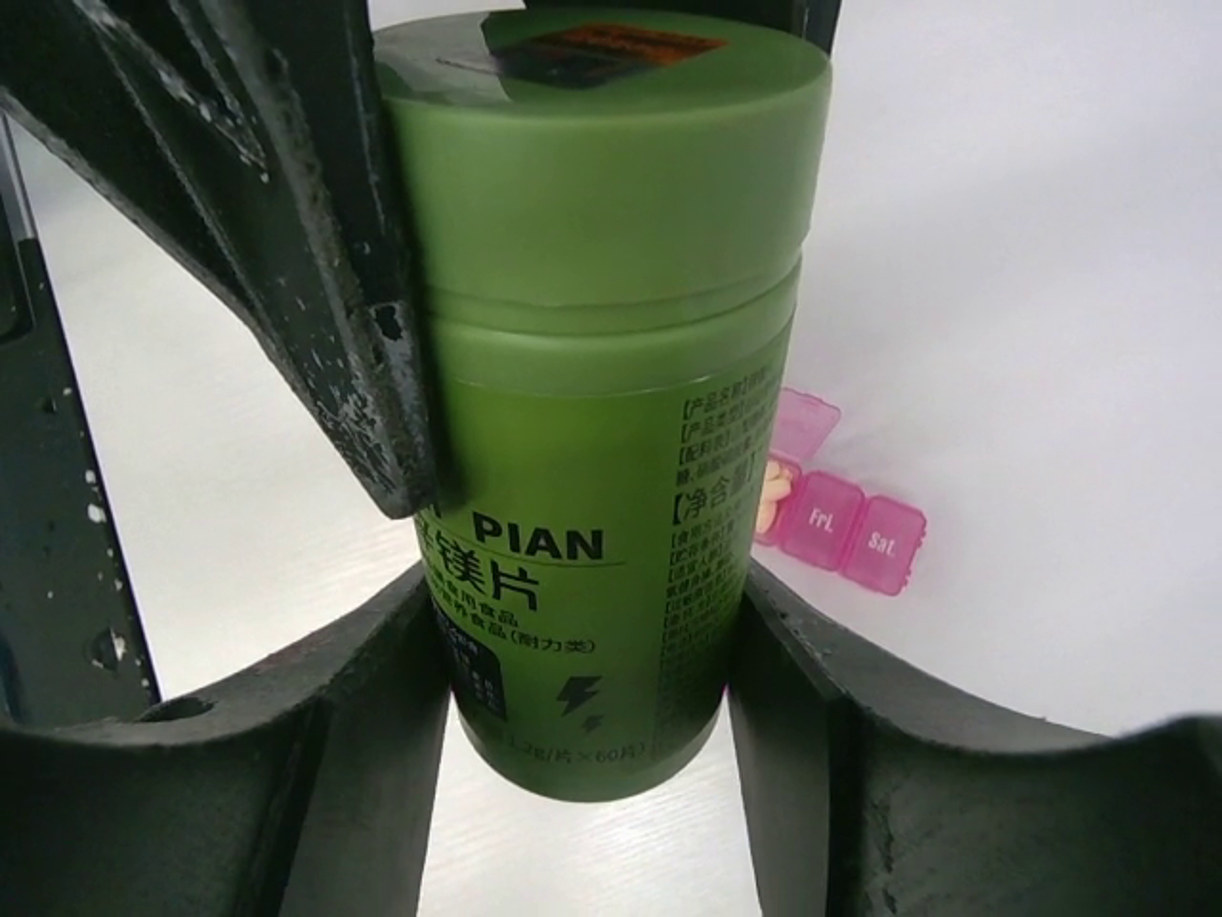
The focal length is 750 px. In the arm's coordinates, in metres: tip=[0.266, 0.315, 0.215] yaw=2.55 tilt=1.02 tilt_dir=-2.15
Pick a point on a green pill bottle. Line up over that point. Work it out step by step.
Green pill bottle: pixel (608, 163)
Where the gripper would land: (592, 566)
Offset right in the picture: about 0.004 m
Offset up in the picture: about 0.029 m
Picture right, in the arm's axes = (cos(yaw), sin(yaw)) = (cos(2.55), sin(2.55)) = (-0.830, 0.558)
Picture up, in the arm's axes = (-sin(yaw), cos(yaw)) = (-0.558, -0.830)
Move = offset right * picture right + offset up * picture up = 0.004 * (-0.830, 0.558) + 0.029 * (-0.558, -0.830) = (-0.020, -0.022) m
Target = tip + move = (0.266, 0.315) + (-0.020, -0.022) = (0.246, 0.293) m
Distance to move = sqrt((-0.020)^2 + (-0.022)^2) = 0.030 m
Already lined up (within 0.02 m)? 0.030 >= 0.02, so no
